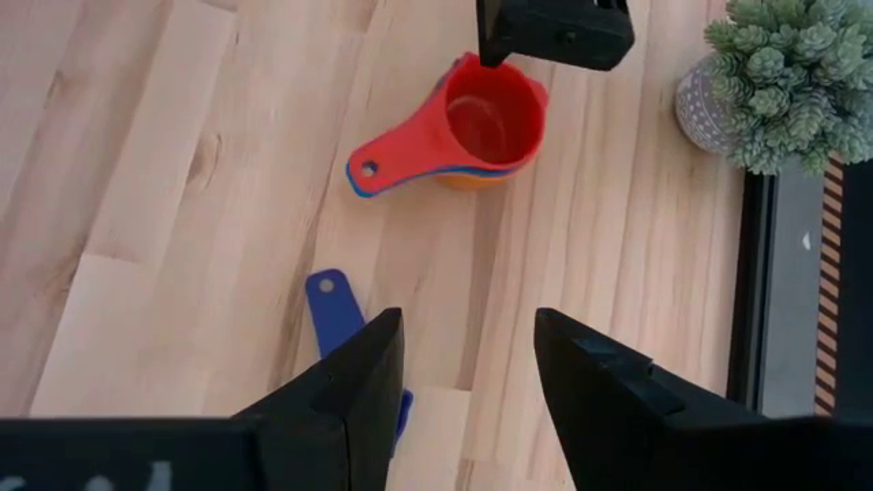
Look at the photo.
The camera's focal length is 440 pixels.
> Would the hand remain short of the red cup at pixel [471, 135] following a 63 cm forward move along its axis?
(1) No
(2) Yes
1
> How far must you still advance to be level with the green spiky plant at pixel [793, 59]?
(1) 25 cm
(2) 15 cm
1
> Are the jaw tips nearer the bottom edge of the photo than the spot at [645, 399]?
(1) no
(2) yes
1
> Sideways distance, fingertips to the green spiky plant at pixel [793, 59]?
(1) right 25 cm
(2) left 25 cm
1
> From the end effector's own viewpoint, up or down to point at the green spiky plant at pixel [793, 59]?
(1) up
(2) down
1
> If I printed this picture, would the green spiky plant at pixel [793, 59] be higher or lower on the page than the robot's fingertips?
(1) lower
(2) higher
2
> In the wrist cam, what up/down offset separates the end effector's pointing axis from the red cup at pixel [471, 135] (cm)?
Up 2 cm
